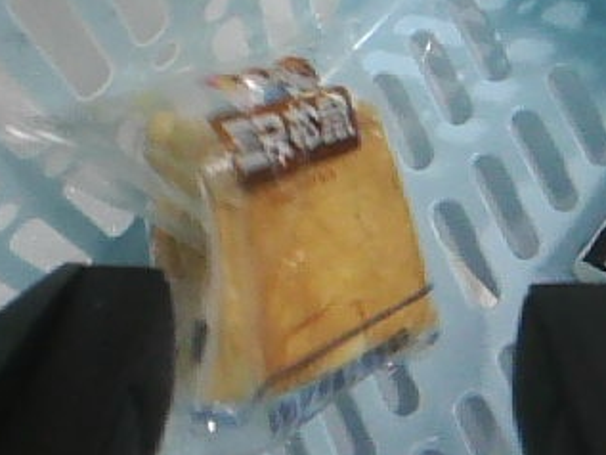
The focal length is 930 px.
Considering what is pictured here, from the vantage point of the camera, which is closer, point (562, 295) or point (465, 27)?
point (562, 295)

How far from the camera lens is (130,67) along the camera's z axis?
0.781ft

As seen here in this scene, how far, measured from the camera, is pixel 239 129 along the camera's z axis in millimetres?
243

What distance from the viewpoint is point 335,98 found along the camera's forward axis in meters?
0.268

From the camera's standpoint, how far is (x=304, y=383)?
247mm

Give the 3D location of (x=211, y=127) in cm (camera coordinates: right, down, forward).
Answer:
(-2.3, -2.6, 23.9)

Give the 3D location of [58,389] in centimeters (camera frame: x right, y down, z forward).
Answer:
(-2.3, 1.5, 9.4)

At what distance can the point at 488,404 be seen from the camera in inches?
12.11

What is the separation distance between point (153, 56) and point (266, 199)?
48mm

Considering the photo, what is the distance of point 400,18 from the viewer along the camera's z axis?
33.9cm

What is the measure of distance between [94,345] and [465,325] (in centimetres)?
22.6

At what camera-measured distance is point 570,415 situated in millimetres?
91

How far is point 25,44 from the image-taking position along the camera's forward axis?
199mm

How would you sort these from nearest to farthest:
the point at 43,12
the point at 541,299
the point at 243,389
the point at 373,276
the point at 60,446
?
1. the point at 60,446
2. the point at 541,299
3. the point at 43,12
4. the point at 243,389
5. the point at 373,276

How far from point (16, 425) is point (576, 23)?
291 millimetres

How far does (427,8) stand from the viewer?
13.35 inches

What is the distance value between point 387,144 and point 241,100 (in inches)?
2.12

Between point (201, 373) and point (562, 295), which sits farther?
point (201, 373)

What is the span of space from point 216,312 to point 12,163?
0.062 meters

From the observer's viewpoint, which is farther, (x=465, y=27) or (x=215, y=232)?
(x=465, y=27)

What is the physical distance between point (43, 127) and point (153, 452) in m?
0.133

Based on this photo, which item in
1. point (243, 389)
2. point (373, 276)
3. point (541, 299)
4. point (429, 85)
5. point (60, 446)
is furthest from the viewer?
point (429, 85)

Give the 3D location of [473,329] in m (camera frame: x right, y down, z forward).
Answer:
(0.056, 0.034, 0.313)
